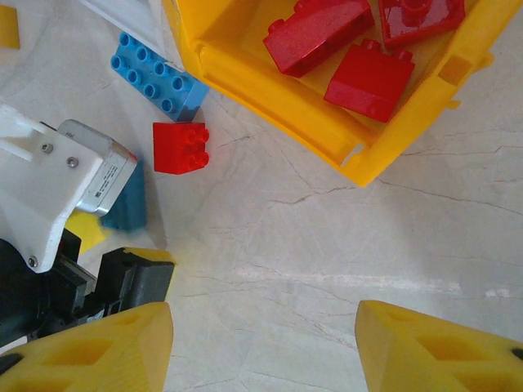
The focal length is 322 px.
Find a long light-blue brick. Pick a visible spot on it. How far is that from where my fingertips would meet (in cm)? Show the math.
Where the fingertips would meet: pixel (262, 317), depth ≈ 9.3 cm
Long light-blue brick: pixel (159, 78), depth ≈ 20.5 cm
Ahead = object depth − fingertip depth = 20.5 − 9.3 = 11.2 cm
Right of the fingertips ≈ -6.4 cm
Down from the fingertips ≈ -11.1 cm
Distance = √(ahead² + right² + down²) = √(11.2² + (-6.4)² + (-11.1)²) = 17.0 cm
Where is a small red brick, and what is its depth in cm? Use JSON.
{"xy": [181, 147], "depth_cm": 19.9}
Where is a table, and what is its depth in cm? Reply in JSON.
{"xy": [368, 245], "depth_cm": 19.6}
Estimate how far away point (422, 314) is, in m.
0.079
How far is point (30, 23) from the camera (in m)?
0.264
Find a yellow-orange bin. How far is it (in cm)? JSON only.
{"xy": [270, 94], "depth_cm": 15.6}
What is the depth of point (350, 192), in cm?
19.3
